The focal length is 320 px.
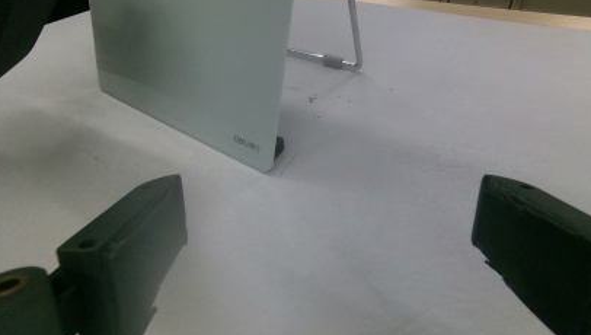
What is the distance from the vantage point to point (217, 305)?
0.14 metres

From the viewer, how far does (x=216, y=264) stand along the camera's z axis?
0.15 metres

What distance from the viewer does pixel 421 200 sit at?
0.548 feet

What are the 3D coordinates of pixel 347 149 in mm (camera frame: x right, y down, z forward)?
(33, -12, 202)

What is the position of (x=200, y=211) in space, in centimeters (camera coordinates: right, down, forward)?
(-5.3, 2.5, 17.7)

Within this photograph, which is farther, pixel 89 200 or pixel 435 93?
pixel 435 93

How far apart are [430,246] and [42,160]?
0.850 feet

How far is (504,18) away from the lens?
449 millimetres

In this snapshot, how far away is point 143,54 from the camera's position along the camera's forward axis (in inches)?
9.29

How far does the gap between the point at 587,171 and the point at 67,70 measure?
1.477ft

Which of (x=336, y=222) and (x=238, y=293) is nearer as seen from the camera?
(x=238, y=293)

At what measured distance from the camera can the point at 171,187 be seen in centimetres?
8.1

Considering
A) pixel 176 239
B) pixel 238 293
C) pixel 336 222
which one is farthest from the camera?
pixel 336 222

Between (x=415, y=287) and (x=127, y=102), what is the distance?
261mm

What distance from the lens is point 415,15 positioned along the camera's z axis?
36.0 centimetres

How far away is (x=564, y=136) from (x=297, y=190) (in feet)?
0.56

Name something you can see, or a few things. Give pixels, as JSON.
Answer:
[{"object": "wire stand", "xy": [339, 61]}]

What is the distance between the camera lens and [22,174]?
8.56 inches
